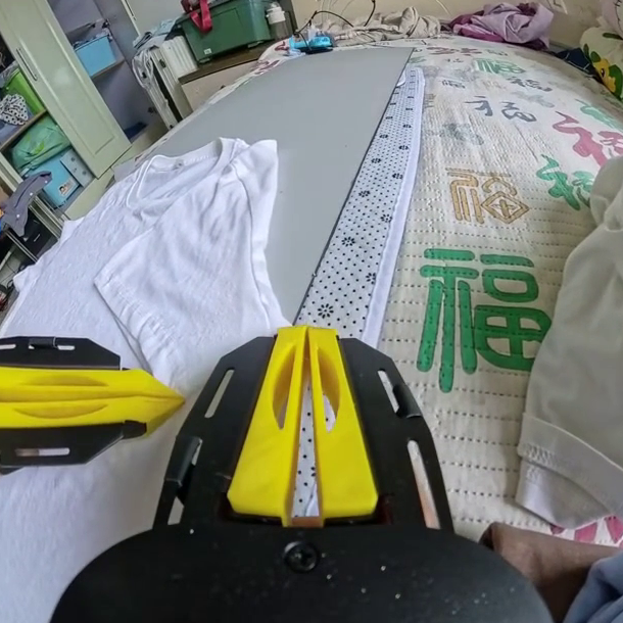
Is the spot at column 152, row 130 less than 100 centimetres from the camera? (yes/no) no
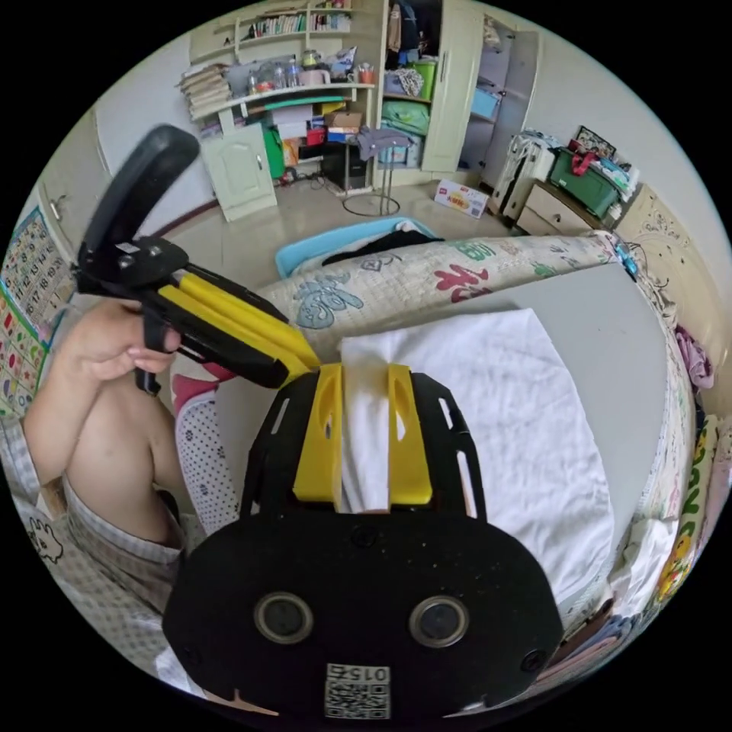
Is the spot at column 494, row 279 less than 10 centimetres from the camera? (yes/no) no
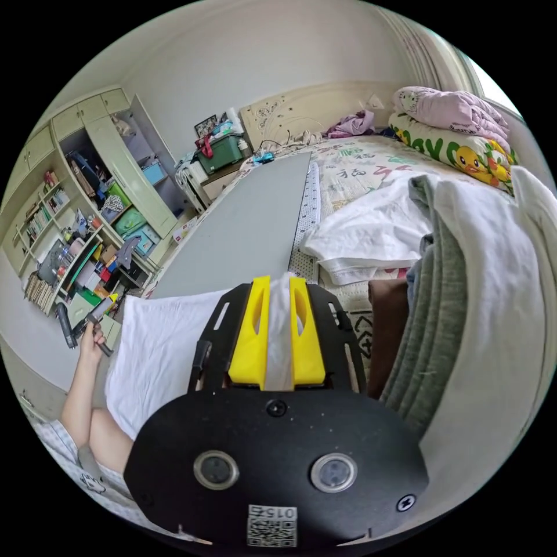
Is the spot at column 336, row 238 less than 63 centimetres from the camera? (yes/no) yes
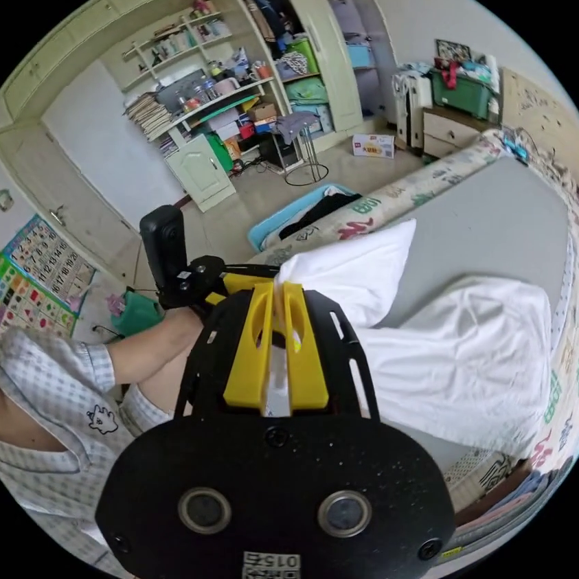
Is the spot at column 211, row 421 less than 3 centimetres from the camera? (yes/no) no
